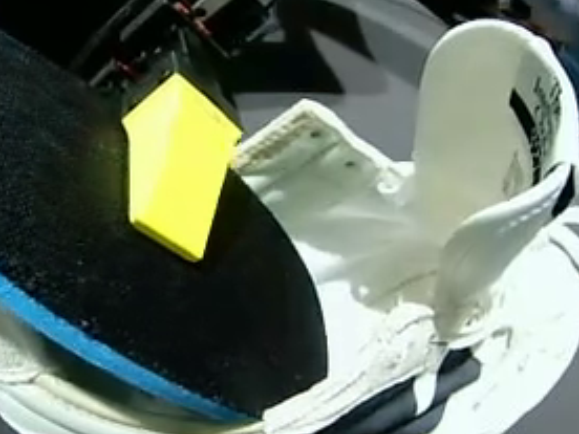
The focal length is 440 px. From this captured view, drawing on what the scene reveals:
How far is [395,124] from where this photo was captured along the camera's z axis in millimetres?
362

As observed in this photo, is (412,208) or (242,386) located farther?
(412,208)

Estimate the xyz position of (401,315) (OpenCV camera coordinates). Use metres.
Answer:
(0.028, 0.022, 0.105)

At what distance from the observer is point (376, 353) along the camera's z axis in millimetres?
104

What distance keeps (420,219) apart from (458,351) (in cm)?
4.7

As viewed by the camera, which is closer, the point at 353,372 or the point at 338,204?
the point at 353,372

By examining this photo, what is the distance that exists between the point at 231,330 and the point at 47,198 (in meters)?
0.052

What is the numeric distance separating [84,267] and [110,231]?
0.44 inches

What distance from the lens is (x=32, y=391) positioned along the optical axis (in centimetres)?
8.8

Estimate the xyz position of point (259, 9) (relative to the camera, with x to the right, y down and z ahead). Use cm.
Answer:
(-0.6, -7.9, 15.6)

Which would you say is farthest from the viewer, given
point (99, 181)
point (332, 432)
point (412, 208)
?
point (412, 208)

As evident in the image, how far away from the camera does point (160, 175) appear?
0.304 ft

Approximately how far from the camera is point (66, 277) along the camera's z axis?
0.068 m

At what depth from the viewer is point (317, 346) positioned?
13.6 cm

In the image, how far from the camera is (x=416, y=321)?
4.22 inches

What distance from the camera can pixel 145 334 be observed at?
0.077 meters

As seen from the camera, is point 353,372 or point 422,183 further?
point 422,183

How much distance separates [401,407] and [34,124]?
5.20 inches

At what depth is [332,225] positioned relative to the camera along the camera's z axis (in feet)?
0.526

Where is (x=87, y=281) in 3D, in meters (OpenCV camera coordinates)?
(-0.035, 0.011, 0.071)

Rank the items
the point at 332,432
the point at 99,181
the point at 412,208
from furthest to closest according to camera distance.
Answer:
the point at 412,208 → the point at 332,432 → the point at 99,181

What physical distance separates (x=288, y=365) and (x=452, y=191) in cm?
7.7

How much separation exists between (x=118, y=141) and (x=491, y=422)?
0.181 m
